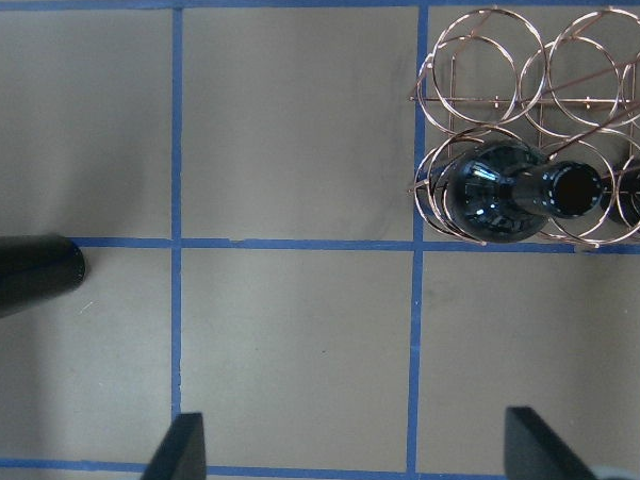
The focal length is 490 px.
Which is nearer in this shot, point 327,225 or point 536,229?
point 536,229

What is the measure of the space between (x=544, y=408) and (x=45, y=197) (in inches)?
21.82

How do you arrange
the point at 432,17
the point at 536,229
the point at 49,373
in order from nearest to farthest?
the point at 536,229 < the point at 432,17 < the point at 49,373

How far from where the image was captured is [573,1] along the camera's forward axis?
0.471m

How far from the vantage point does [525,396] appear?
50.0 cm

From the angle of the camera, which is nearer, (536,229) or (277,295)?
(536,229)

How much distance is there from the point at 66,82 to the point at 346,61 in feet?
0.930

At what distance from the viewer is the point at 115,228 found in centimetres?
50.4

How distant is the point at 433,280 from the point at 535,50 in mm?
245

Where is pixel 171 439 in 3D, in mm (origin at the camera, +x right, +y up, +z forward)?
(-38, -51, 127)

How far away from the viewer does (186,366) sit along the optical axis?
0.511 metres

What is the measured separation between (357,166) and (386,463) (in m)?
0.307

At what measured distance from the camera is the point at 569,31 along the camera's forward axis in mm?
472

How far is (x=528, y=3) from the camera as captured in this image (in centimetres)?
47.3

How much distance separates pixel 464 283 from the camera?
1.621 feet

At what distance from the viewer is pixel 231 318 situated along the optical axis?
1.659 ft

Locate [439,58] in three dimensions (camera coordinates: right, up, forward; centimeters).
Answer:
(11.6, 17.8, 47.9)

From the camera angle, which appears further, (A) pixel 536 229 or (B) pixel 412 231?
(B) pixel 412 231

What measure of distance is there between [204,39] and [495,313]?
39.9cm

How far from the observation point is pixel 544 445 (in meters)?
0.122

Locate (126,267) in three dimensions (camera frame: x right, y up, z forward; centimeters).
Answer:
(-20.0, -2.9, 50.7)

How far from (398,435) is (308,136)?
1.046 feet

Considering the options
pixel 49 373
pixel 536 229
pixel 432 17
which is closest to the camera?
pixel 536 229
